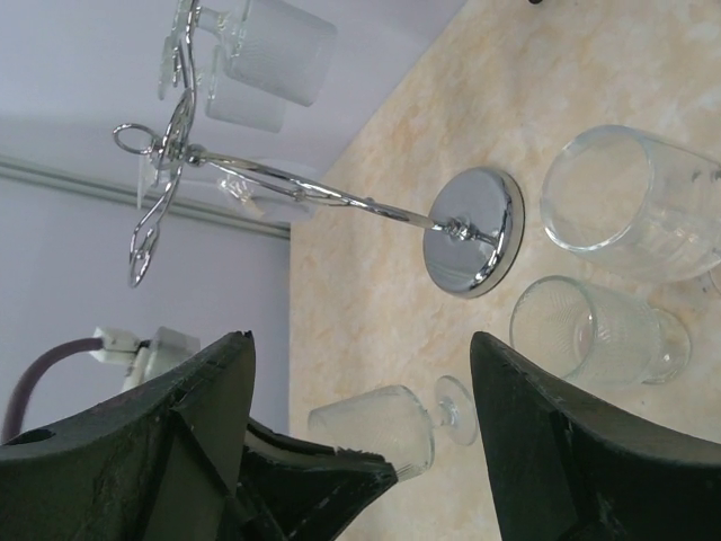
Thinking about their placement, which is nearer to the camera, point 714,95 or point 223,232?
point 714,95

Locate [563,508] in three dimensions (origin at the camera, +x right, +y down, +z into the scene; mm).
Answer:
(33, 39, 78)

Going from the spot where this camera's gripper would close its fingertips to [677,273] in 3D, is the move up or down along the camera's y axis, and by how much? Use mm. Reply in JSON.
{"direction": "up", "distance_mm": 20}

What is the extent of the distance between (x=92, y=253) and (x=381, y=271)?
1.865 feet

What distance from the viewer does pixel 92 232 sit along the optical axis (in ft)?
3.054

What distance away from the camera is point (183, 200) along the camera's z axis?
3.357 ft

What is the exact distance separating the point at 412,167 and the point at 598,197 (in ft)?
1.638

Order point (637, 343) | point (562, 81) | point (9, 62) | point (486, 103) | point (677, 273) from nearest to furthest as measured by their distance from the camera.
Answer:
1. point (677, 273)
2. point (637, 343)
3. point (562, 81)
4. point (486, 103)
5. point (9, 62)

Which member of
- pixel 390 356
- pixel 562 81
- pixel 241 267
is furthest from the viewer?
pixel 241 267

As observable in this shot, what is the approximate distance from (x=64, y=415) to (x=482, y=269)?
0.715 meters

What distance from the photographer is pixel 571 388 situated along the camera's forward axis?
0.326 feet

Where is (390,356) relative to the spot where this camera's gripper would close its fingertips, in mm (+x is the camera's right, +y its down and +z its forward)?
(41, 95, 508)

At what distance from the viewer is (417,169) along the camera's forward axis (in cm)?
68.1

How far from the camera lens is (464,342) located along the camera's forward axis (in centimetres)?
53.4

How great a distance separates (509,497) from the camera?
10.7 centimetres

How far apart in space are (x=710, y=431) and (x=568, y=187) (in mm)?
215

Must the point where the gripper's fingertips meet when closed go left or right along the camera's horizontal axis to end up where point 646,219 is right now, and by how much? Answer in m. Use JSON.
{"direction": "right", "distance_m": 0.118}

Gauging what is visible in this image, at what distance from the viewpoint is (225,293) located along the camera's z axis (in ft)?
3.349

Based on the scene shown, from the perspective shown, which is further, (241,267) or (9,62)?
(241,267)

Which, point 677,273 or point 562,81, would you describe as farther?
point 562,81

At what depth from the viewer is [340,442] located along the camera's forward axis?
31.7 centimetres

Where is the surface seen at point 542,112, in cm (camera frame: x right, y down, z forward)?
(18.6, -16.2, 49.3)

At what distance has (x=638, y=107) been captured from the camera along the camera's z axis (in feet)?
1.311

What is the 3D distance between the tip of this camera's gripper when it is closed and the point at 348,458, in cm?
18.8

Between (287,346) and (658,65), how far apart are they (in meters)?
0.831

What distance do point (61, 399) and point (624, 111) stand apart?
888 millimetres

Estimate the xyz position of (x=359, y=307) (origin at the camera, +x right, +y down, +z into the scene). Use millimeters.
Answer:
(-1, 57, 757)
